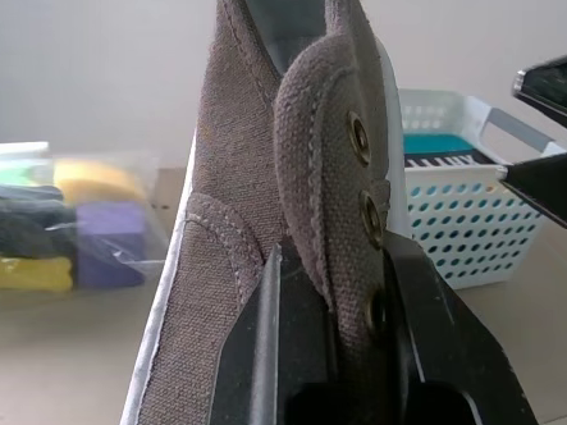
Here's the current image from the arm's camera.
**Which is at less depth: the spot at pixel [419, 347] or the spot at pixel [218, 72]?**
The spot at pixel [419, 347] is in front.

**does the camera sit more than 28 centimetres from the spot at pixel [215, 113]**
no

**Need to know if the spot at pixel [218, 396] is further from the camera than the spot at pixel [204, 136].**
no

**distance from camera to the spot at pixel [339, 228]? [cm]**
About 6.8 centimetres.

**Depth of the spot at pixel [205, 146] from the viewer? [cm]**
Approximately 12.1 centimetres.

**Taking depth into account, what's the distance between the spot at pixel [218, 396] and the spot at pixel [218, 72]? [cm]**
About 8.9 centimetres.

